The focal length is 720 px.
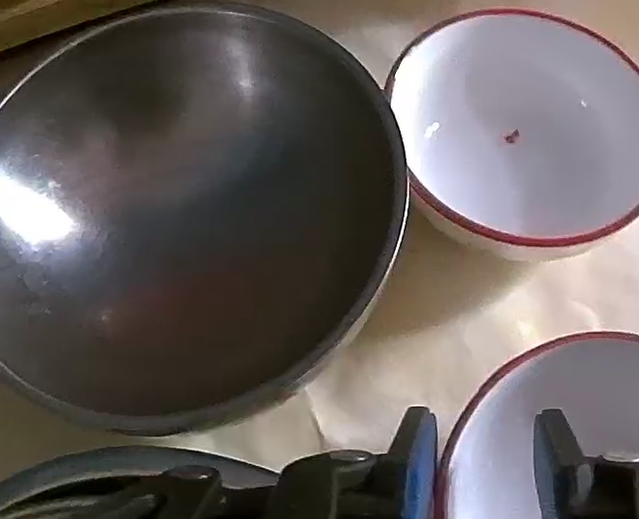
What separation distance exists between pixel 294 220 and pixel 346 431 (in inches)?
2.33

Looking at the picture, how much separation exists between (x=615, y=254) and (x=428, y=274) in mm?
62

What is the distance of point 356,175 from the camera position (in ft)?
0.61

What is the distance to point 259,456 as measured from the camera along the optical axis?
0.19 m

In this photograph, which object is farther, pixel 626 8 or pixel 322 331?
pixel 626 8

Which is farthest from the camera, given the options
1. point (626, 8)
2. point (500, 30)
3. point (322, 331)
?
point (626, 8)

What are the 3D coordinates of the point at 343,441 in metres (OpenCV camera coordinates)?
(0.006, 0.050, 0.195)

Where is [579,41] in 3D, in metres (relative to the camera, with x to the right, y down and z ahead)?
(0.083, -0.073, 0.219)

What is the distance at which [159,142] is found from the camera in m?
0.20

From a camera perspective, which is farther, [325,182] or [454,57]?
[454,57]

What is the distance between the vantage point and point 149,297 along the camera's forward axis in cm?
19.3

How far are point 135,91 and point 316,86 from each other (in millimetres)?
54

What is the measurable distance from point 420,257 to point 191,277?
2.77 inches

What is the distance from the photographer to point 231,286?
7.49 inches

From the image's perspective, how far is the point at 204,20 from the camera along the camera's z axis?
0.669ft

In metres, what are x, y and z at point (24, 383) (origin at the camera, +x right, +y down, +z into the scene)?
(-0.070, 0.028, 0.158)

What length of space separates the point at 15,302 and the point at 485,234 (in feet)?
0.41

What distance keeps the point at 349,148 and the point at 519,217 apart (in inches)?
2.69

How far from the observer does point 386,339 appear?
0.684 feet

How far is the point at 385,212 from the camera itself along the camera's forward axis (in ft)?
0.58

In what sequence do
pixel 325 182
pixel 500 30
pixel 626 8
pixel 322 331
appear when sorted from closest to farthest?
pixel 322 331, pixel 325 182, pixel 500 30, pixel 626 8

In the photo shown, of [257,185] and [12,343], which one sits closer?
[12,343]

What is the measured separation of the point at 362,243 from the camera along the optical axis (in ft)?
0.58
